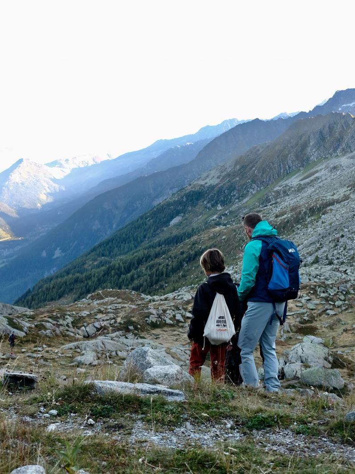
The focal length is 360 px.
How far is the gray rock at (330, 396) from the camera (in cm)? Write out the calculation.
Edges: (319, 395), (341, 399)
Real span ≈ 40.9 cm
Apparent span = √((341 - 319)² + (399 - 395)²) = 22 px
Depth = focal length × real span / apparent span = 360 × 40.9 / 22 = 669.3 cm
